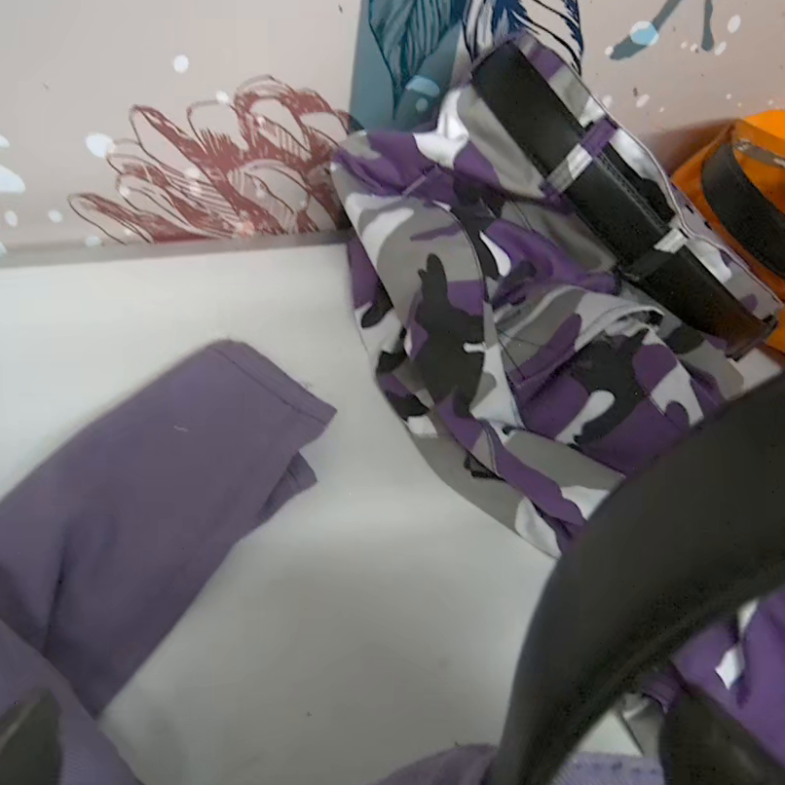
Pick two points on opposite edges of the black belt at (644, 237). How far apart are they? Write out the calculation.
Physical span: about 26.0 cm
Opposite edges: (492, 52), (738, 352)
Span in the image = sqrt((738 - 492)^2 + (352 - 52)^2) = 388 px
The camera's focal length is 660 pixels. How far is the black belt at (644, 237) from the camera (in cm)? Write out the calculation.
Depth = focal length * physical span / span in the image = 660 * 26.0 / 388 = 44.2 cm
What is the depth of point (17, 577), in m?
0.323
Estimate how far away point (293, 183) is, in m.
0.558
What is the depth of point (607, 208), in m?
0.415
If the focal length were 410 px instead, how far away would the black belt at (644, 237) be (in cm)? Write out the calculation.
Depth = focal length * physical span / span in the image = 410 * 26.0 / 388 = 27.5 cm
